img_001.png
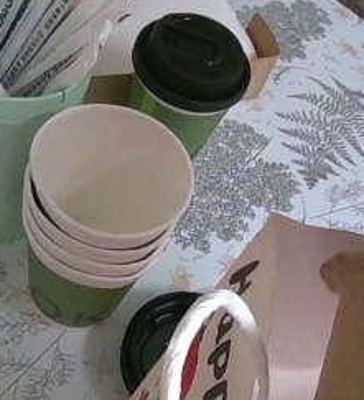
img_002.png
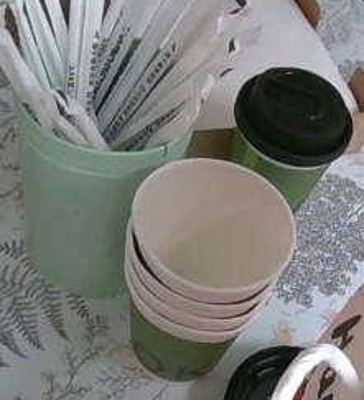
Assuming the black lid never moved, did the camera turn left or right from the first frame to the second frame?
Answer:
Left
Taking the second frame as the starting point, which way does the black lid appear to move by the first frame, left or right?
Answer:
Left
